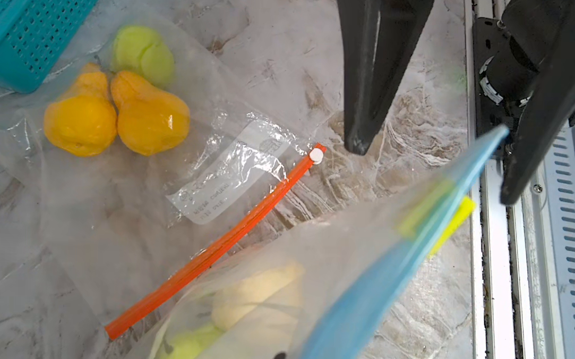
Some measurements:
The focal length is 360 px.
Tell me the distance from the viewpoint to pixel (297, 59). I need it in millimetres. 464 mm
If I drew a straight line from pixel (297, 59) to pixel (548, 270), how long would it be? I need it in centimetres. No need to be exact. 37 cm
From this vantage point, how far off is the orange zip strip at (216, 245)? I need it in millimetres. 373 mm
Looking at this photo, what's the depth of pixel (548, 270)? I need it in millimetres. 376 mm
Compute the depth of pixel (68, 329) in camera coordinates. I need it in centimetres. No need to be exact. 35 cm
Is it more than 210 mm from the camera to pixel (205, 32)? Yes
